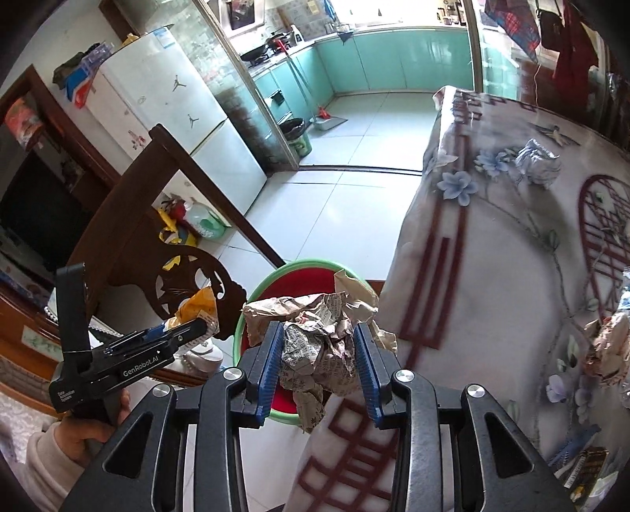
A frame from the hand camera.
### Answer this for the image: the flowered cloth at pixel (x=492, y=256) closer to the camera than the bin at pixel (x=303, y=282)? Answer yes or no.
yes

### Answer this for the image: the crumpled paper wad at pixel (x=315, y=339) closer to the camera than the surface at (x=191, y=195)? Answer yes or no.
yes

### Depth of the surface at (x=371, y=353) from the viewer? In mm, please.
~92 millimetres

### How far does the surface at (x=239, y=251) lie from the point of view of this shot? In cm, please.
~146.0 centimetres

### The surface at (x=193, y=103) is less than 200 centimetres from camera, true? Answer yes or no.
yes

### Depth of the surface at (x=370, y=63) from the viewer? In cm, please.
~173.9 centimetres

